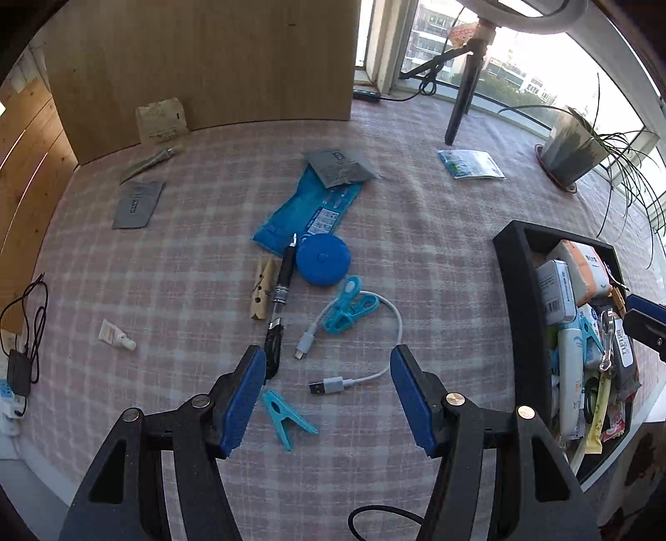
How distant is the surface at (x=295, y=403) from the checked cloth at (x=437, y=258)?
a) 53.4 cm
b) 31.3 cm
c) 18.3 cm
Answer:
c
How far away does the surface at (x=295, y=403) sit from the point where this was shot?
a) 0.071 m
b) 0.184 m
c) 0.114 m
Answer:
b
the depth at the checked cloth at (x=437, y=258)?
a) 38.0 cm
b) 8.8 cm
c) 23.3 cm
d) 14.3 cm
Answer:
c
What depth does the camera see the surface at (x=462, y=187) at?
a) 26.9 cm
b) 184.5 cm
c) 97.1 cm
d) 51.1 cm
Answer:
a
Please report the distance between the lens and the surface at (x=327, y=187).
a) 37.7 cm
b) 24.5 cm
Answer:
b
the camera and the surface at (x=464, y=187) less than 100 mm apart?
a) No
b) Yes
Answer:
a
